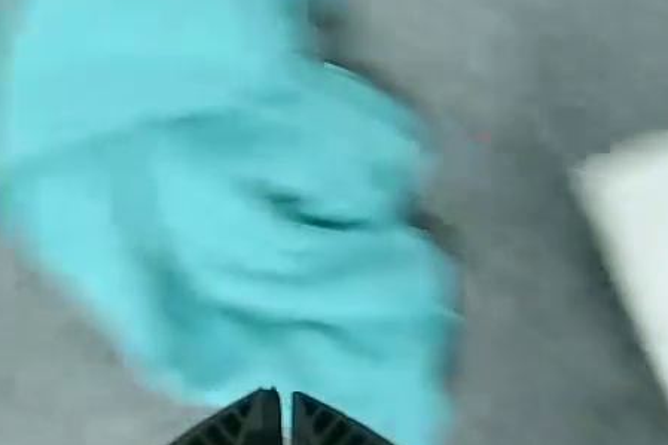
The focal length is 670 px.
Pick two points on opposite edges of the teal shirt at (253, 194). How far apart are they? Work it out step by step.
Physical size: about 14.7 cm
Edge pixels: (90, 312), (392, 95)
Apparent size = sqrt((392 - 90)^2 + (312 - 95)^2) = 372 px
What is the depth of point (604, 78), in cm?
28.3
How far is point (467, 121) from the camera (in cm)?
28.6
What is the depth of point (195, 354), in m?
0.262
